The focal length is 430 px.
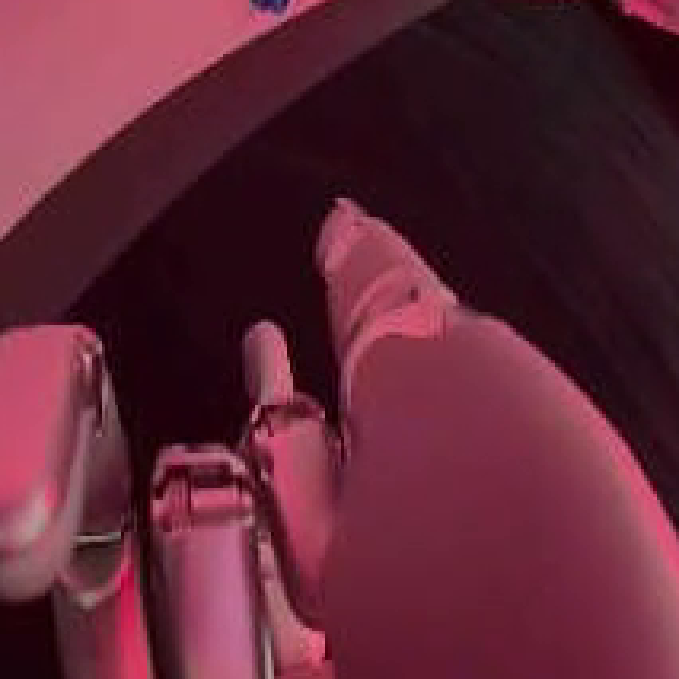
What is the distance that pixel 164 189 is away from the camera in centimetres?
33.9

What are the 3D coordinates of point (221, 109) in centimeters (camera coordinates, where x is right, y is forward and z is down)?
(-10.1, 34.3, -15.5)

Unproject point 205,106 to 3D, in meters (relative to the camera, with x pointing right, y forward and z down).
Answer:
(-0.107, 0.318, -0.148)

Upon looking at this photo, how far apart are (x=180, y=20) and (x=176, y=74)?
3.5 cm

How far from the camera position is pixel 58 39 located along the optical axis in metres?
0.156

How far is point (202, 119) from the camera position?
326 mm

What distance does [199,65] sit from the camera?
0.874 feet

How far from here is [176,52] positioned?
238 millimetres

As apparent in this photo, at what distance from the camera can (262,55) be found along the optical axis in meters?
0.340

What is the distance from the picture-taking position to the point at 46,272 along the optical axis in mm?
250

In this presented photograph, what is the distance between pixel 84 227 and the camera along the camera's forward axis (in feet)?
0.878

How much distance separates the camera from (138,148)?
0.901 ft

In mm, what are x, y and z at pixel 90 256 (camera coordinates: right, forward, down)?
(-184, 292, -52)
